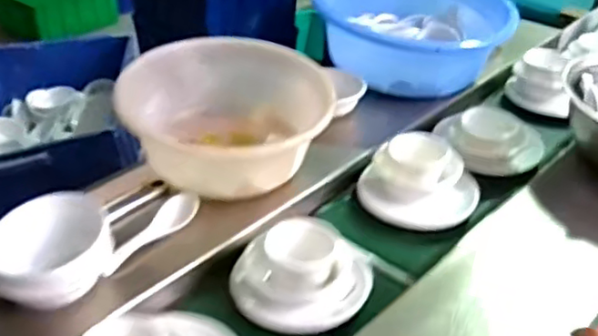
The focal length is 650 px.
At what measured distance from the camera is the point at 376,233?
32.84 inches

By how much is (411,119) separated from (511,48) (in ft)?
1.189

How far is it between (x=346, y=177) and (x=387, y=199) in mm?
64

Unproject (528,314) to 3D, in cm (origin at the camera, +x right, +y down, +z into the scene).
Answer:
(22.8, 14.6, 64.1)

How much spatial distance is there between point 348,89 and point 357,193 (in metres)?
0.187

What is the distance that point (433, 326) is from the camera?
626 mm

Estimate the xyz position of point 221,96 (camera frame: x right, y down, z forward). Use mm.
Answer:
(-110, -101, 928)

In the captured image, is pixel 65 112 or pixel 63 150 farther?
pixel 65 112

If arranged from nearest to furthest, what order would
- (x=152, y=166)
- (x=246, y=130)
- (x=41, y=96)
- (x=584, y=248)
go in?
(x=584, y=248)
(x=152, y=166)
(x=246, y=130)
(x=41, y=96)

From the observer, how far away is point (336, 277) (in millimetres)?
686

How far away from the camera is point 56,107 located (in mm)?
1700

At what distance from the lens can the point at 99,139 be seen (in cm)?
147.9

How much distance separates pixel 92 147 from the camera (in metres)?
1.492

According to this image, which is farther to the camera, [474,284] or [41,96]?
[41,96]

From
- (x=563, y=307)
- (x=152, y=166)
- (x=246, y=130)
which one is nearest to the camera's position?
(x=563, y=307)

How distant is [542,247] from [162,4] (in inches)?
67.15

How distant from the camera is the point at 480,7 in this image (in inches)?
44.31

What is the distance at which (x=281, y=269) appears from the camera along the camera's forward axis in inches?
27.05

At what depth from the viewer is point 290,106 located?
96.6cm

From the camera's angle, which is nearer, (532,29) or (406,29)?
(406,29)

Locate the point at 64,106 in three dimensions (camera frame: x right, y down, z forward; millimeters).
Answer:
(-616, -163, 1717)

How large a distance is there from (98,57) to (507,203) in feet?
4.370

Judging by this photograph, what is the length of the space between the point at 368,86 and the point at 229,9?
1.230m
